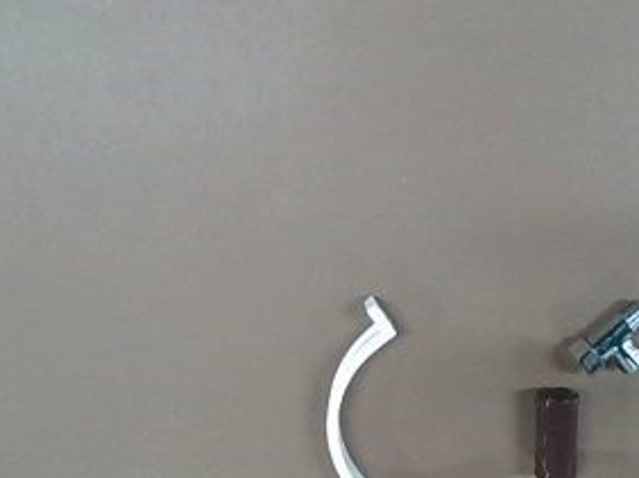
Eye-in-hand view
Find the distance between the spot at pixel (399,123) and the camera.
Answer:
It's roughly 23.2 in from the lens.
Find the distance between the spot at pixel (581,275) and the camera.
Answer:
It's roughly 23.4 in from the lens.
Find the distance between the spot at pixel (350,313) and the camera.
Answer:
It's roughly 23.9 in from the lens.
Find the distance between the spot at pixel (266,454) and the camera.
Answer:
It's roughly 24.5 in from the lens.
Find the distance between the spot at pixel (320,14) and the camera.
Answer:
It's roughly 22.9 in from the lens.
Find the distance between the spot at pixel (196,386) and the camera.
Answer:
It's roughly 24.4 in from the lens.
